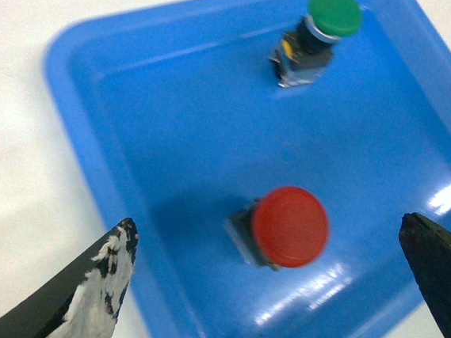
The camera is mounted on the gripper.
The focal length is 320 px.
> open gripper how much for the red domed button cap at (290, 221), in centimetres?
Close to 3.7 centimetres.
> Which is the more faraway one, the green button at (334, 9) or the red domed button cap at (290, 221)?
My answer is the green button.
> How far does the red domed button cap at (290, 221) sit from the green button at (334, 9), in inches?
approx 5.5 inches
